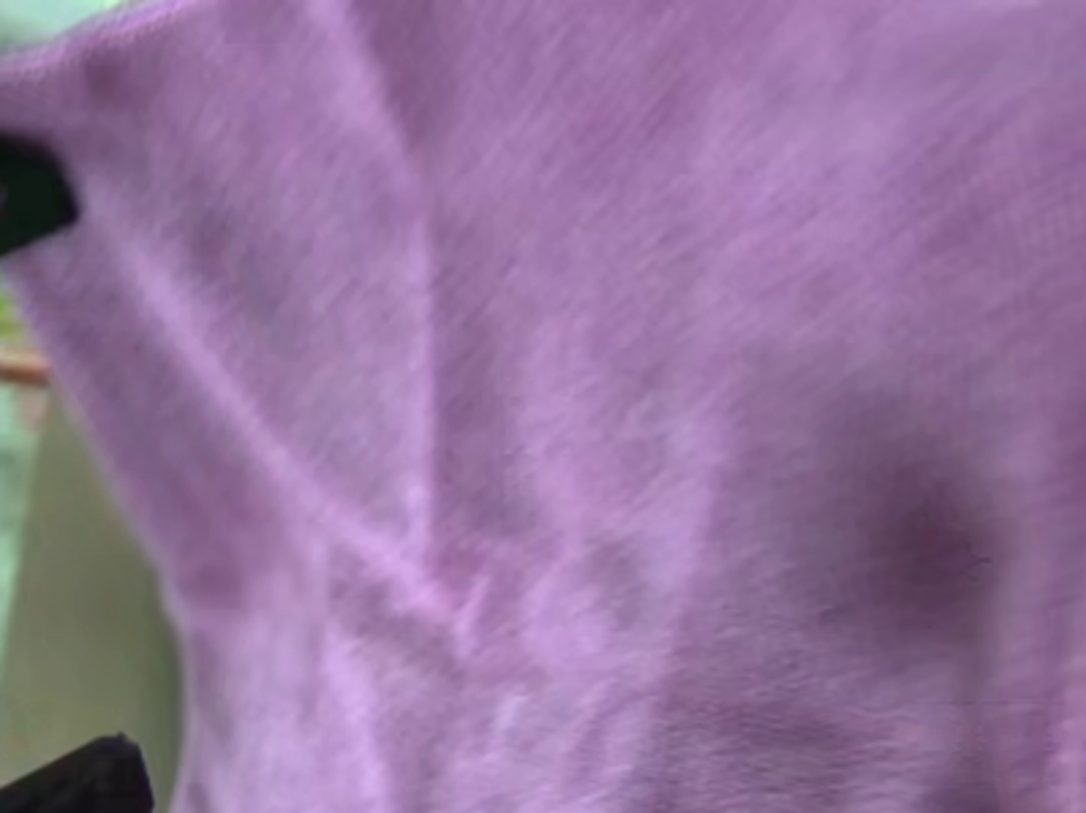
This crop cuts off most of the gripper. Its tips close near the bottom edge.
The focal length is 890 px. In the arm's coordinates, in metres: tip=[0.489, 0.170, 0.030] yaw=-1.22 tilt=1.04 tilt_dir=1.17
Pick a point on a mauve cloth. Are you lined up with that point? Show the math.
Mauve cloth: at (632, 335)
Going straight down, the gripper lands at: (785, 782)
Gap right in the picture ≈ -0.032 m
Gap up in the picture ≈ 0.073 m
Picture right, in the arm's axes = (cos(yaw), sin(yaw)) = (cos(-1.22), sin(-1.22)) = (0.344, -0.939)
Picture up, in the arm's axes = (-sin(yaw), cos(yaw)) = (0.939, 0.344)
Move = gap right · picture right + gap up · picture up = -0.032 · (0.344, -0.939) + 0.073 · (0.939, 0.344) = (0.058, 0.055) m
Goal = tip + move = (0.489, 0.170) + (0.058, 0.055) = (0.547, 0.225) m
Distance to move = √(0.058² + 0.055²) = 0.080 m
Lined up (within 0.02 m)? 0.080 ≥ 0.02, so no
